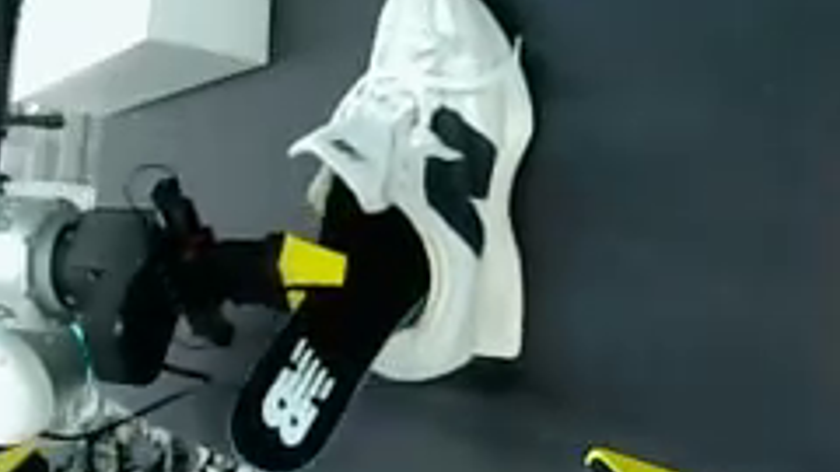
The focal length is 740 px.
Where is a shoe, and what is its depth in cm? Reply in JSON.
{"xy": [428, 138], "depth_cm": 46.4}
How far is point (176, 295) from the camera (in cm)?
45.7
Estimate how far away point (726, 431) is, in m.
0.372
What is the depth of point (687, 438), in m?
0.390
